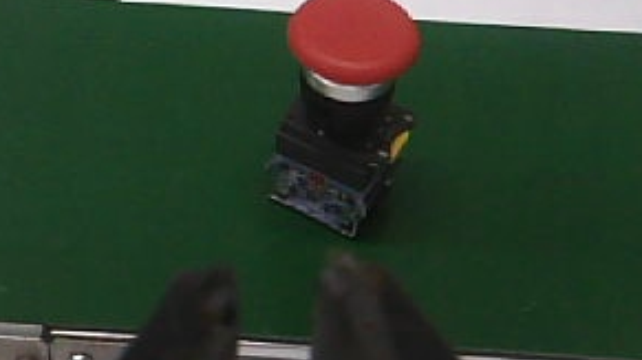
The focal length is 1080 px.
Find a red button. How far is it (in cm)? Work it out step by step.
Location: (351, 36)
Edges: (290, 37), (420, 37)
Span in the image = 420 - 290 = 130 px
Physical span ≈ 3.7 cm
Depth = focal length * physical span / span in the image = 1080 * 3.7 / 130 = 30.7 cm
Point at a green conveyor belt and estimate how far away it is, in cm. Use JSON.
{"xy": [612, 197], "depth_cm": 36.8}
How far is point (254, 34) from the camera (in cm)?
41.7
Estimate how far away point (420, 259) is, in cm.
34.6
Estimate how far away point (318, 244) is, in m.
0.348
